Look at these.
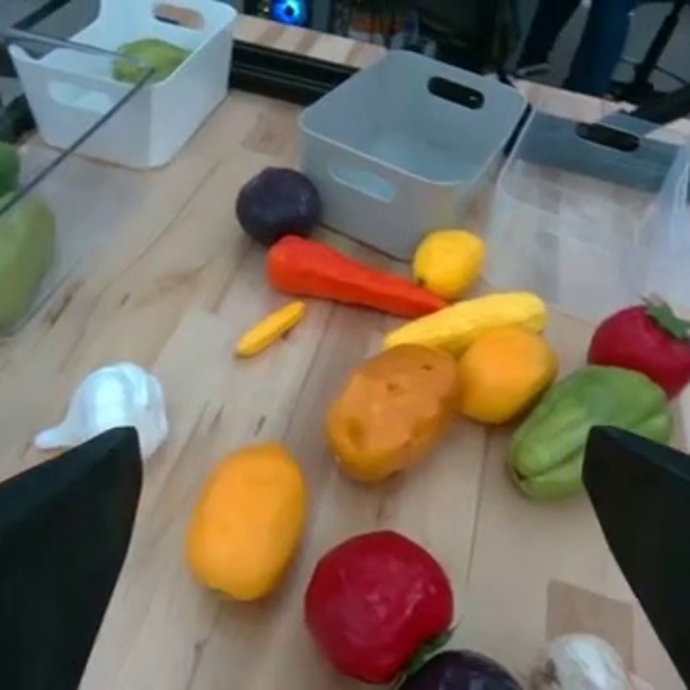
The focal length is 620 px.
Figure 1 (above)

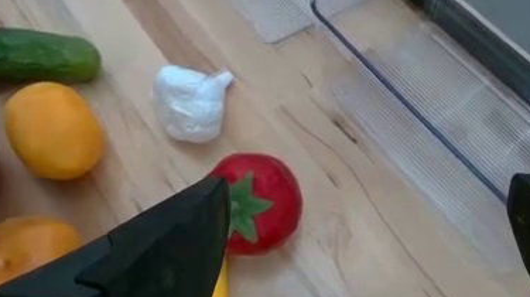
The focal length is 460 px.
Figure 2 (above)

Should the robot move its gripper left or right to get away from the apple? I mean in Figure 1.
left
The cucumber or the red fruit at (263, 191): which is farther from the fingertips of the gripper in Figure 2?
the cucumber
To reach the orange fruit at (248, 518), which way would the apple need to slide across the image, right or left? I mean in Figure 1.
left
